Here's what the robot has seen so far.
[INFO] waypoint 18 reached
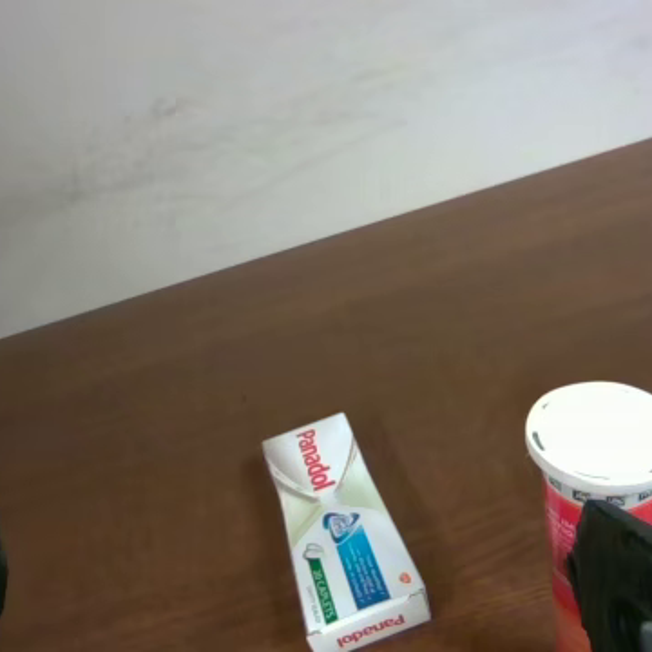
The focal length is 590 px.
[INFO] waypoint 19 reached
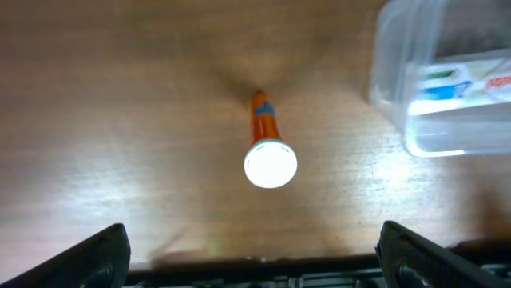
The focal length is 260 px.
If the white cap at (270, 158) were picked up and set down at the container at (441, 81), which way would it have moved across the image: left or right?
right
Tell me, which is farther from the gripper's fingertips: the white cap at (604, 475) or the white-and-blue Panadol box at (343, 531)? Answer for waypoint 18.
the white-and-blue Panadol box
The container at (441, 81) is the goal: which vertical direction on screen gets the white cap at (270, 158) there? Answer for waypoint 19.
up
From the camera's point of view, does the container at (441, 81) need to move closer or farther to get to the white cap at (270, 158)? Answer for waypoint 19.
closer
